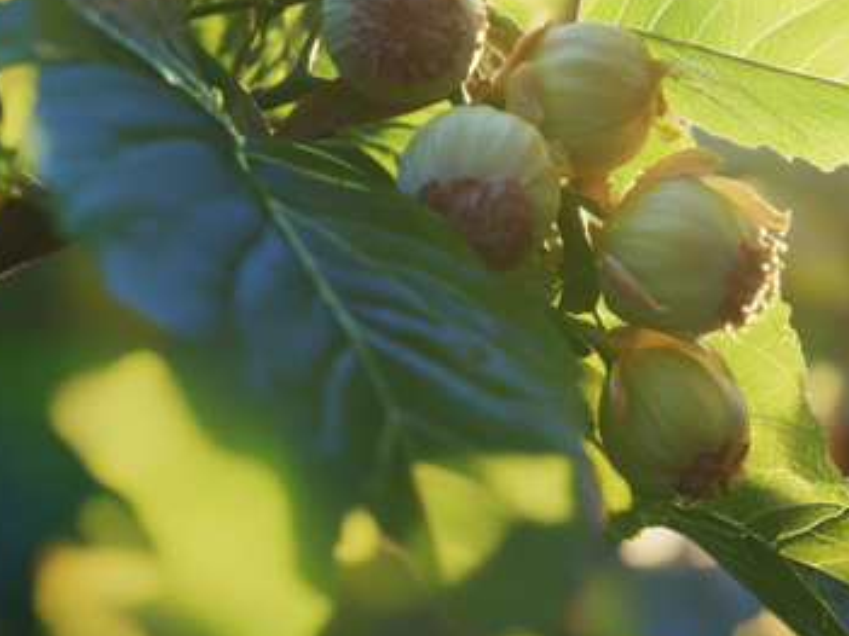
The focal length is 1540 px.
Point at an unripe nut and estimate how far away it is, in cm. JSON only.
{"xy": [690, 247], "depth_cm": 15.3}
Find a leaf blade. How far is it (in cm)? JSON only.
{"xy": [792, 32], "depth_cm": 17.7}
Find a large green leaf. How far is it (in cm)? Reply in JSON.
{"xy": [286, 252], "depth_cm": 12.9}
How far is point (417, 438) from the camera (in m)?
0.12
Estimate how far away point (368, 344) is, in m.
0.13
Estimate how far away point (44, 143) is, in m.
0.12
